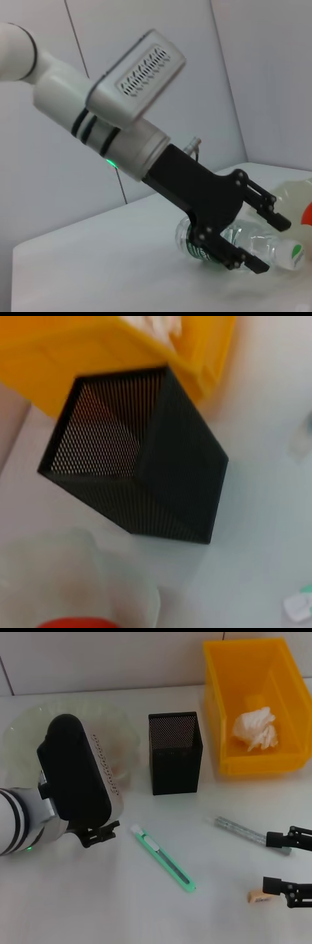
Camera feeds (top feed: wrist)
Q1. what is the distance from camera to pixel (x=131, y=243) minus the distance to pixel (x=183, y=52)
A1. About -27.4 cm

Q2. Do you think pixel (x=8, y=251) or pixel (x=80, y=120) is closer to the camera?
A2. Pixel (x=80, y=120)

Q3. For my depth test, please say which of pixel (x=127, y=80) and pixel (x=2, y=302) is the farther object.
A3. Pixel (x=2, y=302)

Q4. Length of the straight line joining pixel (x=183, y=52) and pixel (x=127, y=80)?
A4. About 63.6 cm

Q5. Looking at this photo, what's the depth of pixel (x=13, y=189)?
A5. About 84.7 cm

